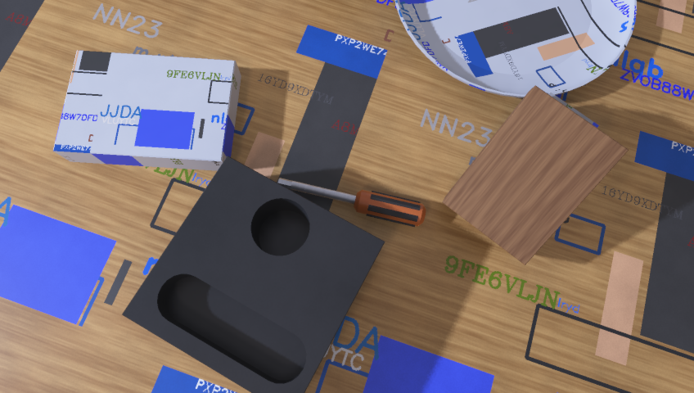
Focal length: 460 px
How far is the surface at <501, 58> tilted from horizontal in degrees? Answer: 0
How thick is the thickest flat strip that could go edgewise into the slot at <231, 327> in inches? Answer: 1
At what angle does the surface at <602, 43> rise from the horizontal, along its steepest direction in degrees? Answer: 22
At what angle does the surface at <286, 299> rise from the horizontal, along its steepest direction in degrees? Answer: 0
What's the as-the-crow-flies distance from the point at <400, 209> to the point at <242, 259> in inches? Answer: 4
